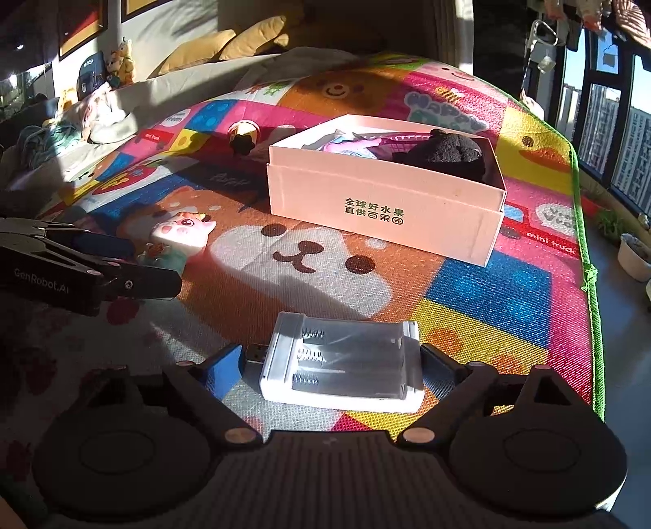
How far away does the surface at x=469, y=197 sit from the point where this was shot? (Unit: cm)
19.9 centimetres.
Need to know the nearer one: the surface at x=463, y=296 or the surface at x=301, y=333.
The surface at x=301, y=333.
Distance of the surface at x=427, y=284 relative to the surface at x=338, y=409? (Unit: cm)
12.4 centimetres.
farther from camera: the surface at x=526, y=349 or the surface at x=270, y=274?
The surface at x=270, y=274.
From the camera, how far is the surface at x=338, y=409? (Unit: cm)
12.1 centimetres.
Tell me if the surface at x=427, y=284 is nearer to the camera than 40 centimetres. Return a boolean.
True
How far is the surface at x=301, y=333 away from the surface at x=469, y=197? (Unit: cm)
15.4 centimetres.
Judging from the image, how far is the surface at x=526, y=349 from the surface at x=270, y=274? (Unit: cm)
18.6 centimetres.
